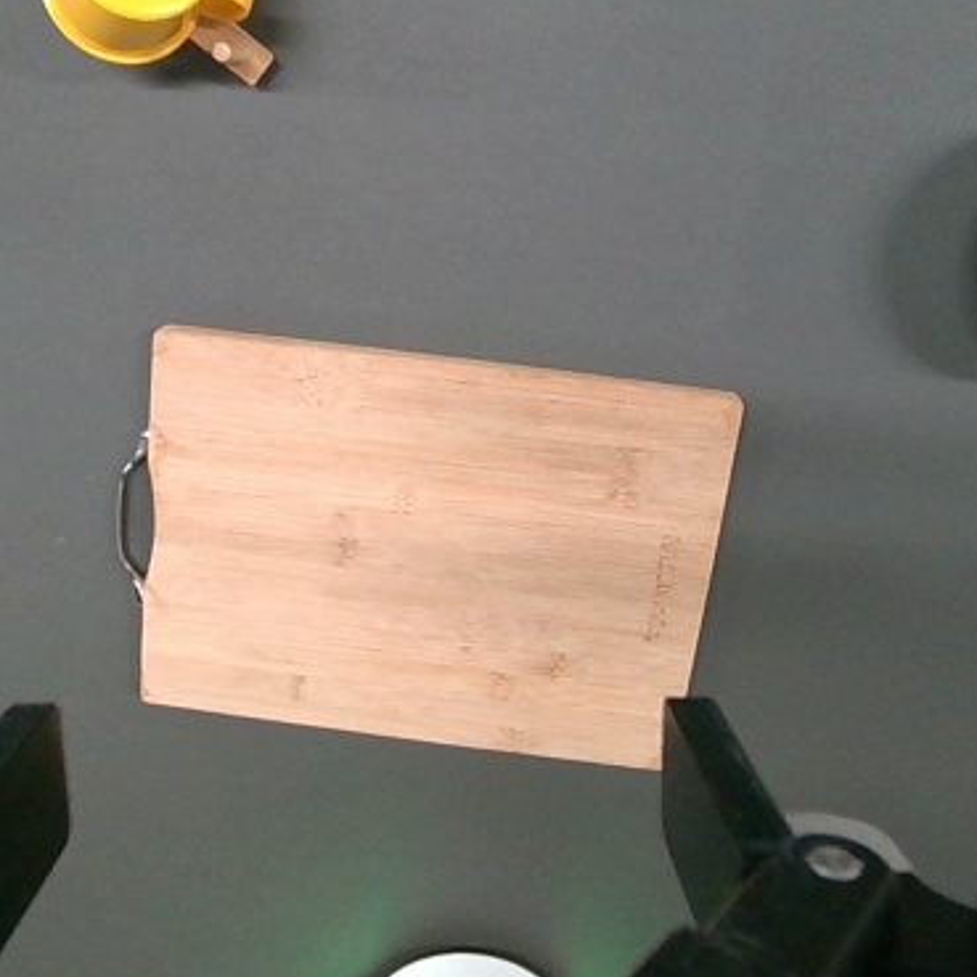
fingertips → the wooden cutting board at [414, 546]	44 cm
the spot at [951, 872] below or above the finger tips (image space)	below
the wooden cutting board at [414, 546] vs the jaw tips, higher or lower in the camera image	higher
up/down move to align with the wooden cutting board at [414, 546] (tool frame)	down 7 cm
